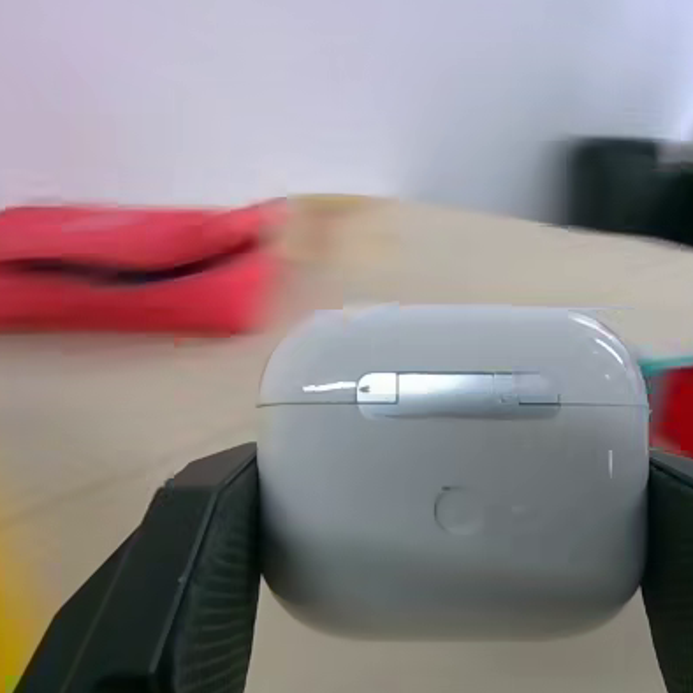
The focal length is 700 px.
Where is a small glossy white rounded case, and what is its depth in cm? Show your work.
Position in the image: (456, 452)
Edge pixels: (261, 472), (646, 472)
Apparent size = 646 - 261 = 385 px
Physical size: about 4.8 cm
Depth = focal length * physical size / apparent size = 700 * 4.8 / 385 = 8.7 cm
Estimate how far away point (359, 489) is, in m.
0.085
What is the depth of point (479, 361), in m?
0.086
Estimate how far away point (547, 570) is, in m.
0.085
